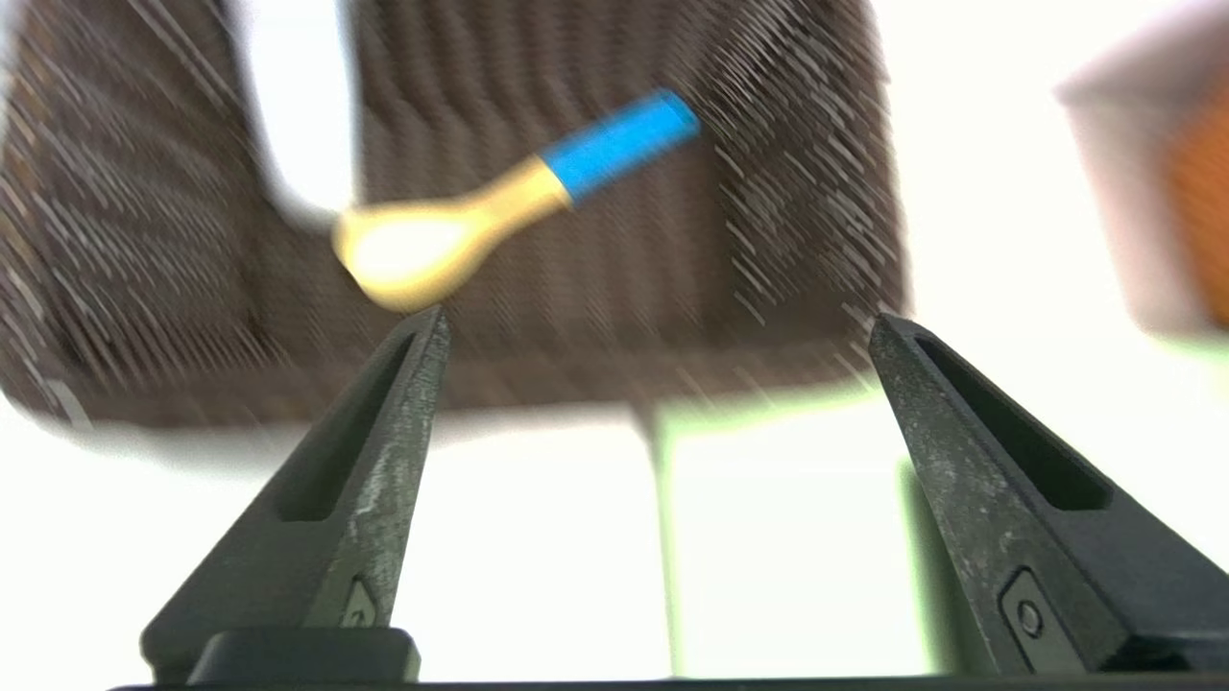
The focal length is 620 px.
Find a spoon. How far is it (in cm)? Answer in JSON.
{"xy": [461, 231], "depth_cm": 30.0}
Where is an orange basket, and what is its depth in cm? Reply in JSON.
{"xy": [1200, 191], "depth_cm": 35.0}
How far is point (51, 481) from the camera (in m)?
0.261
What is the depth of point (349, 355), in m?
0.280
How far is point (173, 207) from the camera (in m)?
0.228
